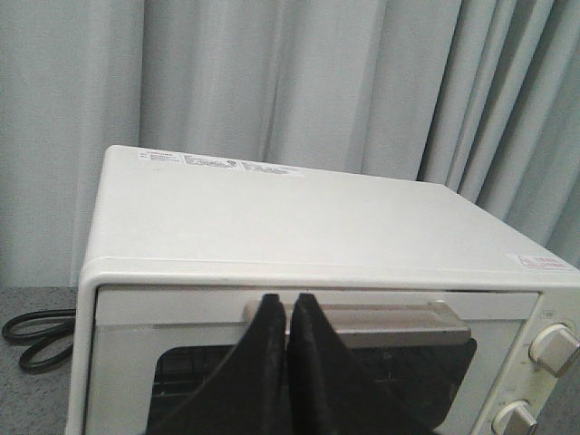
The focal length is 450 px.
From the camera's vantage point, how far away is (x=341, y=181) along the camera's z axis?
0.44 meters

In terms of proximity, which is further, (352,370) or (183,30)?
(183,30)

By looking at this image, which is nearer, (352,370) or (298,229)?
(352,370)

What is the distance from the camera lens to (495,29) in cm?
57.2

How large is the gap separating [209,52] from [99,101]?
0.400 ft

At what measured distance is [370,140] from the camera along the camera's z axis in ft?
1.92

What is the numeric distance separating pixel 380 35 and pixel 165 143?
0.28 m

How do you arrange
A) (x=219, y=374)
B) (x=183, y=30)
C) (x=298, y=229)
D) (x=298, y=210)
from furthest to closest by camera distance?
(x=183, y=30) > (x=298, y=210) > (x=298, y=229) > (x=219, y=374)

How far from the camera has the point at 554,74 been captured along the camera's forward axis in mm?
618

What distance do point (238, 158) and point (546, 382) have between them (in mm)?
378

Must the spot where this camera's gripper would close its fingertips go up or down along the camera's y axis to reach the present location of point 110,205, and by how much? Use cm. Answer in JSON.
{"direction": "up", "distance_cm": 2.9}

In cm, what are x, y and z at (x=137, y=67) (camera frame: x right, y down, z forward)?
(-15.5, -13.3, 45.4)

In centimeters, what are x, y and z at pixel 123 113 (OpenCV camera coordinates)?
(-17.1, -8.8, 46.0)

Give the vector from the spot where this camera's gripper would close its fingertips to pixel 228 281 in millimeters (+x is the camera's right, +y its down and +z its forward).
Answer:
(-32, 10, 116)

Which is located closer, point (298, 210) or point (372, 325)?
point (372, 325)

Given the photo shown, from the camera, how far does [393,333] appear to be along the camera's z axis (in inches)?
9.62

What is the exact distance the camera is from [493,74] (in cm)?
61.6

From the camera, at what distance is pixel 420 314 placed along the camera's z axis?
26.6 cm

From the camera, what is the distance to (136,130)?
48.2 cm

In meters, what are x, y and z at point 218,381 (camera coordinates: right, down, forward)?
(-0.012, 0.030, 0.073)

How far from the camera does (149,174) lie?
0.34 meters

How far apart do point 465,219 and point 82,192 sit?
383 mm

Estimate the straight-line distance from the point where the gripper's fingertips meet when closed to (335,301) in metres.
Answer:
0.15

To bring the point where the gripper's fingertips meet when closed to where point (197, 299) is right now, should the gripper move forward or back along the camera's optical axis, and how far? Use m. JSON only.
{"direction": "forward", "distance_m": 0.116}

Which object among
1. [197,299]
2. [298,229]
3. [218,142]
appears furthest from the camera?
[218,142]

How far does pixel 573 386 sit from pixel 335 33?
51.4 cm

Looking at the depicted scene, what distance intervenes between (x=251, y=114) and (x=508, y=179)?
0.40 meters
